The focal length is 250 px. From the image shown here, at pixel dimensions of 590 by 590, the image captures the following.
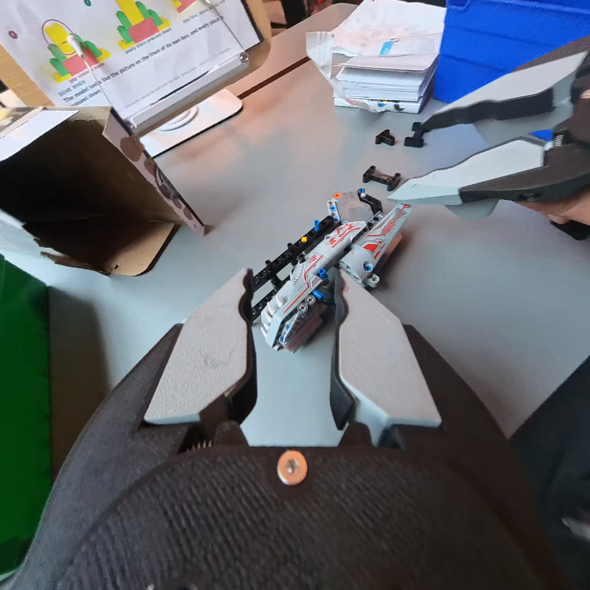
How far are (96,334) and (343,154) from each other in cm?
36.9

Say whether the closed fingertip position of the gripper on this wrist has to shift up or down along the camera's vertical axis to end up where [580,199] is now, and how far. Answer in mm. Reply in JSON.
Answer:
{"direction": "up", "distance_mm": 42}

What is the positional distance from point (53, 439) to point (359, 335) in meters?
0.30

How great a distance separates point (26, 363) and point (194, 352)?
0.28 metres

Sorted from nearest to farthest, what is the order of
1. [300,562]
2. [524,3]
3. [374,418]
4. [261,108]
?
[300,562], [374,418], [524,3], [261,108]

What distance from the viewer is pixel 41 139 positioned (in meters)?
0.24

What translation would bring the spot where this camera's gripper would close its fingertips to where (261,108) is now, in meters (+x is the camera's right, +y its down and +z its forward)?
(-0.058, -0.307, 0.274)

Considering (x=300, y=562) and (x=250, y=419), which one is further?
(x=250, y=419)

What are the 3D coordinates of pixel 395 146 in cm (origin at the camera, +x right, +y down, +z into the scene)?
(13.0, -19.2, 32.1)

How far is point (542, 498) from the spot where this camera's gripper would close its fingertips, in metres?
0.22

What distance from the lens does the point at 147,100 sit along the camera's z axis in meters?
0.33

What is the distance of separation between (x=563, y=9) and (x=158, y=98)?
427mm

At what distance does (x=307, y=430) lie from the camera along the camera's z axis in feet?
0.62

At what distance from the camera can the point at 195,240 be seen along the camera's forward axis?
1.008ft

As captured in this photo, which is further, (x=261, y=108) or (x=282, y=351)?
(x=261, y=108)

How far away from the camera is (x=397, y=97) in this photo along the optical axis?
338 millimetres

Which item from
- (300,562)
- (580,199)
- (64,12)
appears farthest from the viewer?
(64,12)

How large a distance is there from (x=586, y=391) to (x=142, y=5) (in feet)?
1.96

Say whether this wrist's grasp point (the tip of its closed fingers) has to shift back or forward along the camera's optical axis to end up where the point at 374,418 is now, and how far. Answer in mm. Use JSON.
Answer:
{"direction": "back", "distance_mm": 88}

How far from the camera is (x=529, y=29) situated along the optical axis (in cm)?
23.5

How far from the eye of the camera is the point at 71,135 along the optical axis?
235 millimetres

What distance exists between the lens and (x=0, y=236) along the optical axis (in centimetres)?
29.7

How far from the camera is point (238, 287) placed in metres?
0.11

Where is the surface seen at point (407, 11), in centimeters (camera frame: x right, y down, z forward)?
(19.7, -49.8, 43.5)

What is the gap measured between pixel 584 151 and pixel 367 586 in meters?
0.20

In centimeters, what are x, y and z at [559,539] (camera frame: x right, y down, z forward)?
(14.5, 13.4, 13.5)

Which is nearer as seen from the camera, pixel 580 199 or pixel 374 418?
pixel 374 418
